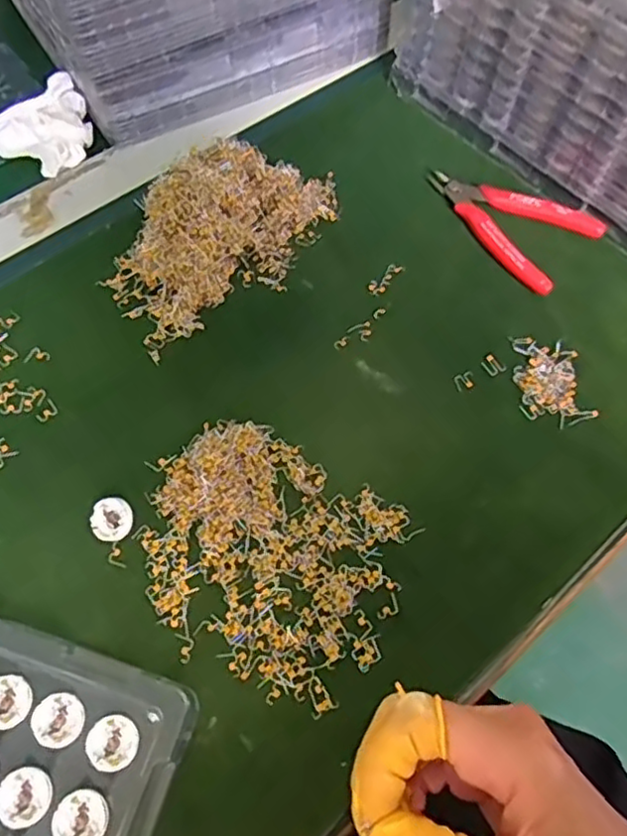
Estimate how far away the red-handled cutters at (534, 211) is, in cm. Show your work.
Edge pixels: (430, 172), (553, 287)
Physical size ≈ 12.2 cm
Apparent size = √((553 - 430)² + (287 - 172)²) = 168 px
Focal length ≈ 660 px
Depth = focal length × physical size / apparent size = 660 × 12.2 / 168 = 47.9 cm
